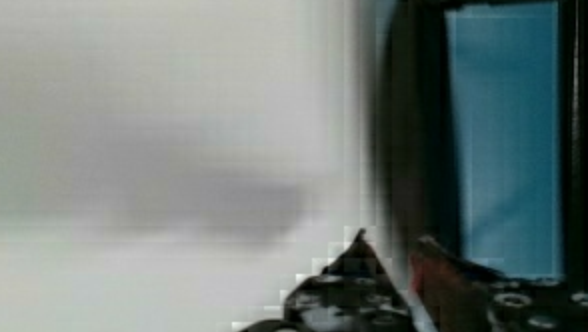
point [377, 309] depth (from camera): 121mm.
distance from camera to point [533, 329]: 119mm.
point [517, 305] distance from viewpoint: 127mm.
point-to-point distance point [517, 305]–point [533, 329]: 9mm.
sensor-to-point [499, 301] distance: 130mm.
point [361, 305] distance to camera: 122mm.
